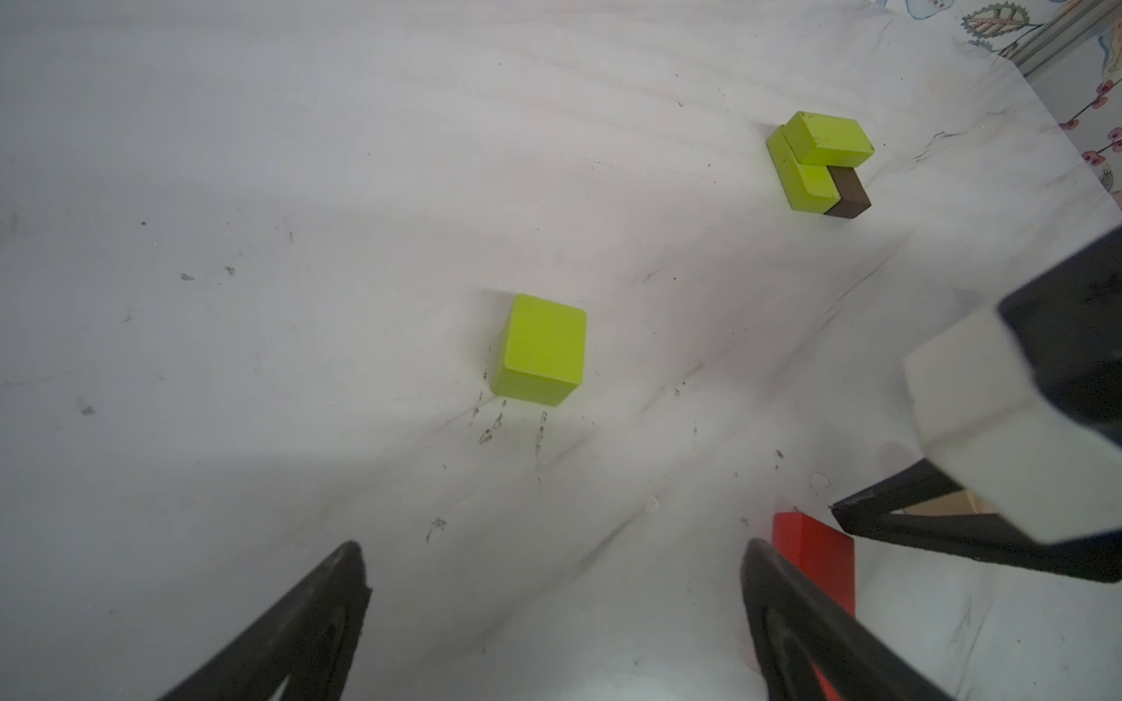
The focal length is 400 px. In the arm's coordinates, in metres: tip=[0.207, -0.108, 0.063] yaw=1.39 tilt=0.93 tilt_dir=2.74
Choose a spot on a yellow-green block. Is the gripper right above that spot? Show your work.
Yellow-green block: pixel (539, 368)
Spot straight below the gripper: (507, 557)
Gap right in the picture ≈ 0.004 m
Gap up in the picture ≈ 0.059 m
Picture right, in the arm's axes = (cos(yaw), sin(yaw)) = (cos(1.39), sin(1.39)) = (0.180, 0.984)
Picture up, in the arm's axes = (-sin(yaw), cos(yaw)) = (-0.984, 0.180)
Move = gap right × picture right + gap up × picture up = 0.004 × (0.180, 0.984) + 0.059 × (-0.984, 0.180) = (-0.057, 0.015) m
Goal = tip + move = (0.207, -0.108) + (-0.057, 0.015) = (0.150, -0.093) m
Length of the move = √((-0.057)² + 0.015²) = 0.059 m
Lined up (within 0.02 m)? 0.059 ≥ 0.02, so no
